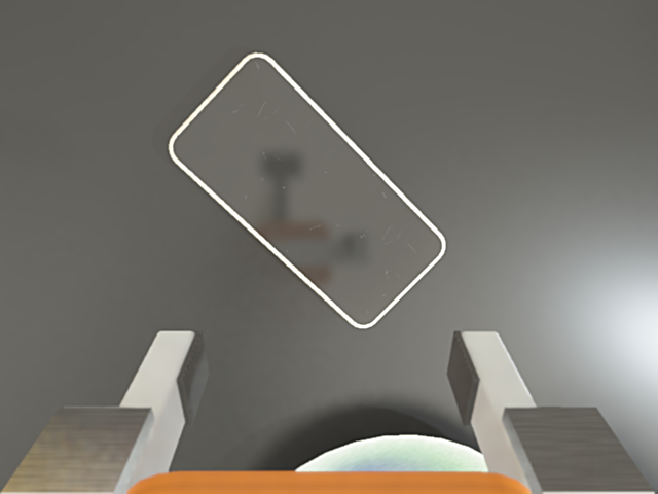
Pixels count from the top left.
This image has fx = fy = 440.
Is point (349, 379) located at the right of the gripper, in this picture? Answer yes or no.
Answer:
Yes
How much reach is still needed along the approach axis to get level with the phone, in centimeters?
Answer:
11.1 cm
From the jaws, how far left or right is the phone, in centimeters?
Answer:
Left 1.1 cm
how much left or right till im lined up with point (620, 385)
[centimeters]
Answer:
Right 18.7 cm
For the next grasp on point (418, 143), shift left or shift right?
Answer:
Right
